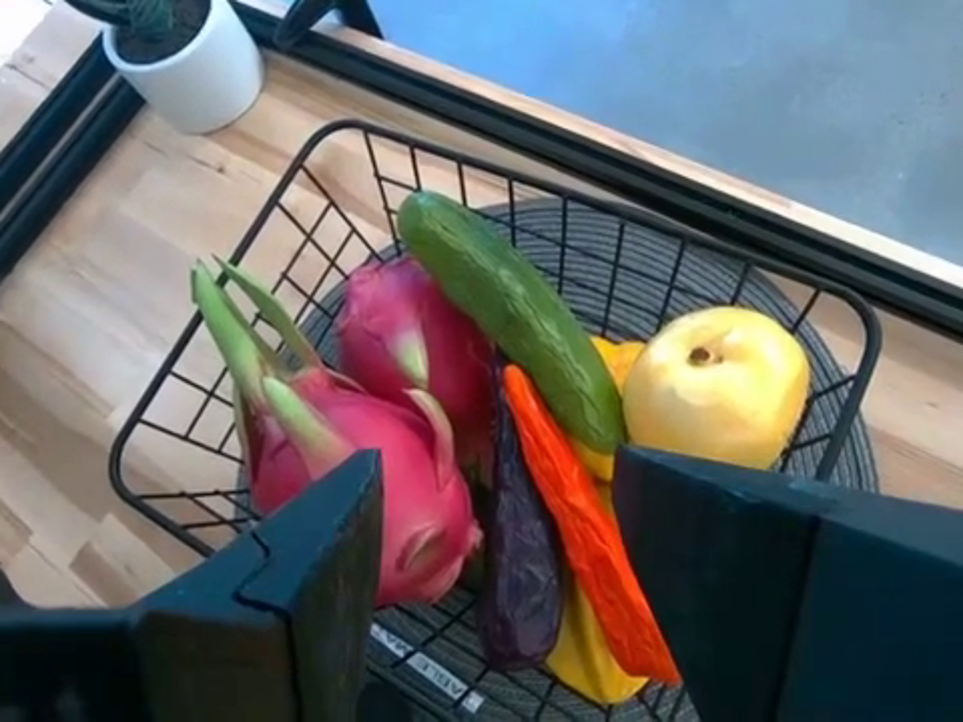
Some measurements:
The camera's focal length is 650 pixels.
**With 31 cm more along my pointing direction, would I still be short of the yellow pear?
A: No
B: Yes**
A: No

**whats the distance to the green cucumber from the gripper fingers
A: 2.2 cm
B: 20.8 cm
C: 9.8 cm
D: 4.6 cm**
B: 20.8 cm

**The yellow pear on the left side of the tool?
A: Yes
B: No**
B: No

